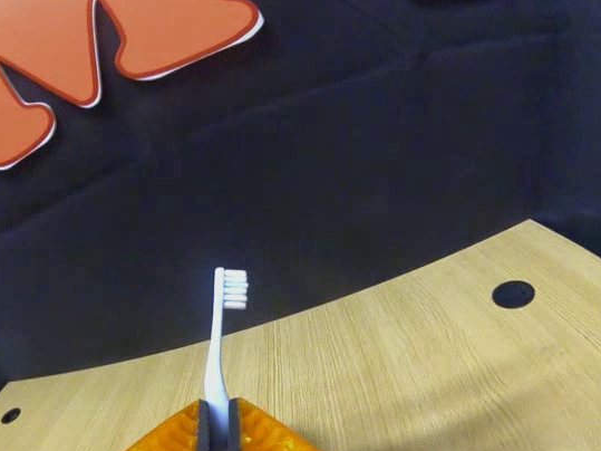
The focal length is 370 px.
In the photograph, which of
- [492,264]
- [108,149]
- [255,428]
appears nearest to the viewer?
[255,428]

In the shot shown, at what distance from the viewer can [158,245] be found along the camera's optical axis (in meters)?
0.423

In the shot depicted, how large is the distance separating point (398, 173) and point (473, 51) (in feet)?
0.709

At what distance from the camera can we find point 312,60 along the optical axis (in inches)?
13.78

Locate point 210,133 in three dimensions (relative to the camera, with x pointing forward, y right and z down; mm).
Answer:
(368, -94, -115)

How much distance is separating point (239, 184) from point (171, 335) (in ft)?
0.951

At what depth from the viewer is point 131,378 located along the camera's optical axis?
17.87 inches

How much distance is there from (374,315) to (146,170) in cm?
33.6

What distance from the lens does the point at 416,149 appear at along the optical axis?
0.421 m

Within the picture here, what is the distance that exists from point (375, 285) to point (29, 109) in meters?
0.523

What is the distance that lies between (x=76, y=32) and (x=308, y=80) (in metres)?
0.259

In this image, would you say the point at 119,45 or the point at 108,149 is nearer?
the point at 119,45

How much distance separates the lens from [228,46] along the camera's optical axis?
0.324 m

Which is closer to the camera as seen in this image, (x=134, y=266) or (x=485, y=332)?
(x=485, y=332)

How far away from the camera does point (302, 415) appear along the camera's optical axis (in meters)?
0.310

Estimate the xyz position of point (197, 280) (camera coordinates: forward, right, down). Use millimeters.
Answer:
(457, -135, 84)

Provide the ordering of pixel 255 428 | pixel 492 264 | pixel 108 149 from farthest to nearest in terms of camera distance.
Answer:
pixel 492 264
pixel 108 149
pixel 255 428

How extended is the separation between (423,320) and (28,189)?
1.675 ft

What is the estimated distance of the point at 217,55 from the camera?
12.90 inches

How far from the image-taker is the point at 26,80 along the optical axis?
0.285 m

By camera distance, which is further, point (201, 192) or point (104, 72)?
point (201, 192)

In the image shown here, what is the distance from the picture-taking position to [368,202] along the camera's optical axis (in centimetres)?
44.4

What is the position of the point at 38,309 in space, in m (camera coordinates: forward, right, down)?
(0.437, -0.406, 0.150)
